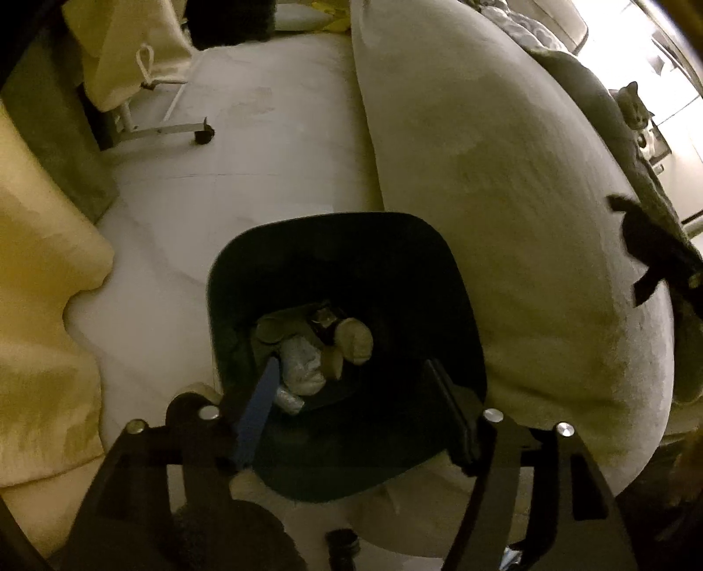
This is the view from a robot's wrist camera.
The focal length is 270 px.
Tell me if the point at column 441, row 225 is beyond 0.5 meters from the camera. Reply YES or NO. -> NO.
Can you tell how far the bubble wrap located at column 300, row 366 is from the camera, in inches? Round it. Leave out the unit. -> 16
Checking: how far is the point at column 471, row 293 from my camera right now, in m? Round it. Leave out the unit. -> 0.27
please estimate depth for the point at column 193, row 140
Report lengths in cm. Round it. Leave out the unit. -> 48
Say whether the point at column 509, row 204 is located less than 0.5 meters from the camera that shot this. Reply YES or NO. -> YES.
